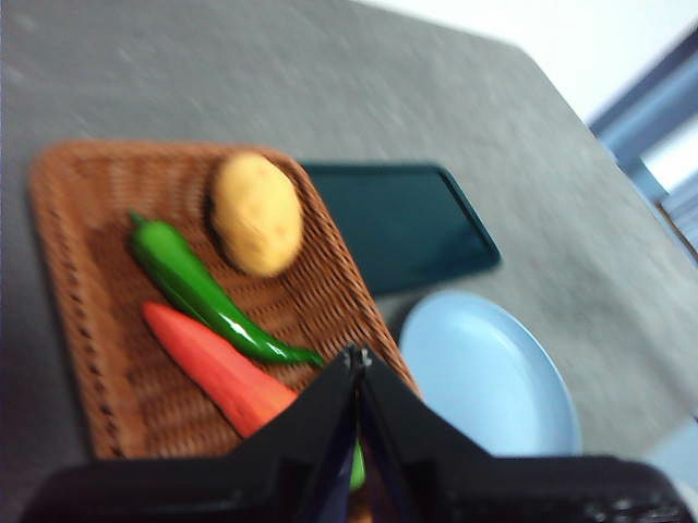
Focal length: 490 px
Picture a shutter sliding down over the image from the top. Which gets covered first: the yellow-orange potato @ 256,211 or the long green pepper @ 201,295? the yellow-orange potato
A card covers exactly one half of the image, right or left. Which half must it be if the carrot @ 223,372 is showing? right
